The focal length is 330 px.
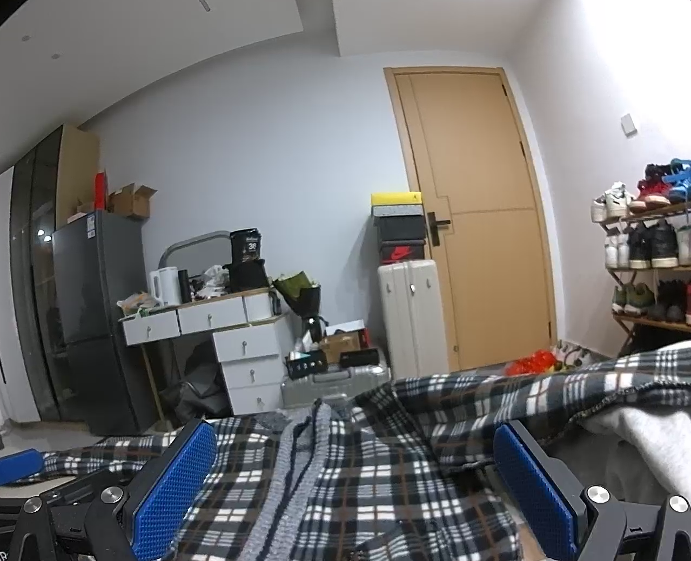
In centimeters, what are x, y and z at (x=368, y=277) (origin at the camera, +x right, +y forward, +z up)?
(12.8, 188.1, 1.5)

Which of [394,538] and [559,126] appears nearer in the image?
[394,538]

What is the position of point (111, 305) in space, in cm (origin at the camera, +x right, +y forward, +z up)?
(-130.5, 154.9, -9.8)

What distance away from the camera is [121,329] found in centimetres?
159.0

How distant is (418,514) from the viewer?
294 mm

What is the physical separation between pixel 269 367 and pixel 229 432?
100.1 cm

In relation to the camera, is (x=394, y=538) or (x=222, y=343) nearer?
(x=394, y=538)

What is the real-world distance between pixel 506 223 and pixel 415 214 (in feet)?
2.22

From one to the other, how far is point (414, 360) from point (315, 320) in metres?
0.54

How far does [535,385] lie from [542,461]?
268 millimetres

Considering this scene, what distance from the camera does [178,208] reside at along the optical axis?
195.0 cm

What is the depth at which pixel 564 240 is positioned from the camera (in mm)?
1674

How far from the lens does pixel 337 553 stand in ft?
0.82

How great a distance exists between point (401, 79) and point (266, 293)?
1546 millimetres

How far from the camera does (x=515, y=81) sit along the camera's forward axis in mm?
1764

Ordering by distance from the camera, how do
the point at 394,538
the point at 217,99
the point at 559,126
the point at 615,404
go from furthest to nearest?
1. the point at 217,99
2. the point at 559,126
3. the point at 394,538
4. the point at 615,404

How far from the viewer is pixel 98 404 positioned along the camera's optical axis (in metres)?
1.52

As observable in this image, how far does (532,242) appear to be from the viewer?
1793mm

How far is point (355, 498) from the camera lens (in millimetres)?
346

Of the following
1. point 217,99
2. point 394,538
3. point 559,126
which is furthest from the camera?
point 217,99

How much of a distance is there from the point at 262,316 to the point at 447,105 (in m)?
1.64

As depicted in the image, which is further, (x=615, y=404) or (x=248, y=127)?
(x=248, y=127)

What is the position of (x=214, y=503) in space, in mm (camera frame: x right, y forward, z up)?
(-180, 353, -289)
